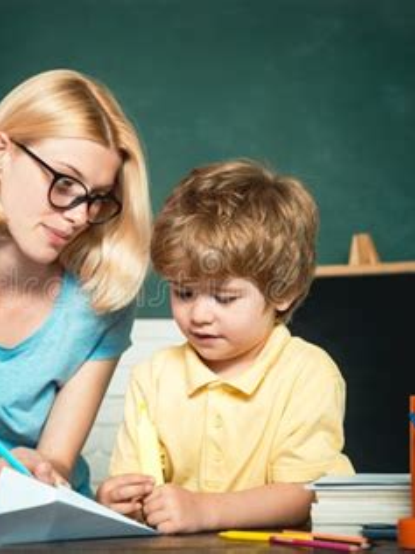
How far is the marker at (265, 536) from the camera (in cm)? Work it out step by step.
Edges: (218, 534), (312, 538)
Real size across the line of sight ≈ 9.7 cm
Size in pixels = √((312 − 218)² + (538 − 534)²) = 94 px
Focal length ≈ 1170 px
Distance = focal length × real size ÷ size in pixels = 1170 × 9.7 ÷ 94 = 120.7 cm
